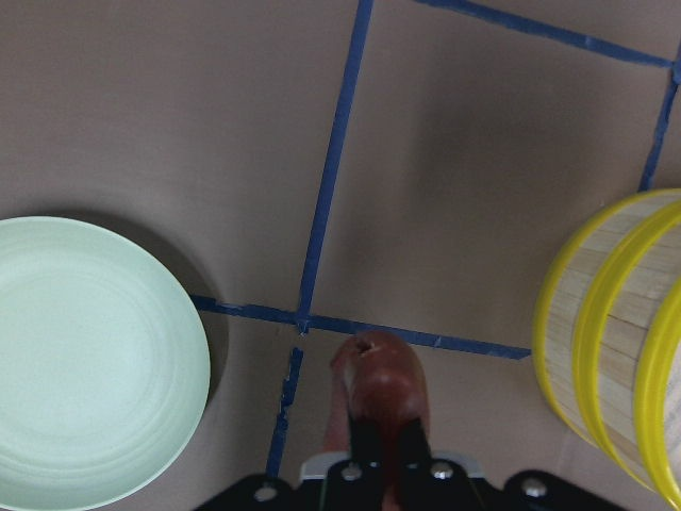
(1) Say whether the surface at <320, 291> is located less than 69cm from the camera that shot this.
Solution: yes
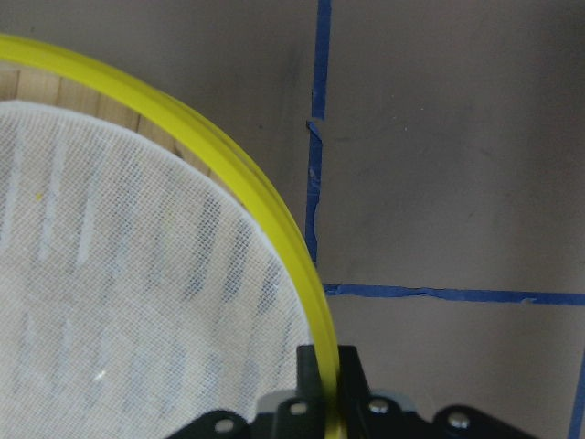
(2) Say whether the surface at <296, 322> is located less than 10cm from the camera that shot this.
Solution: no
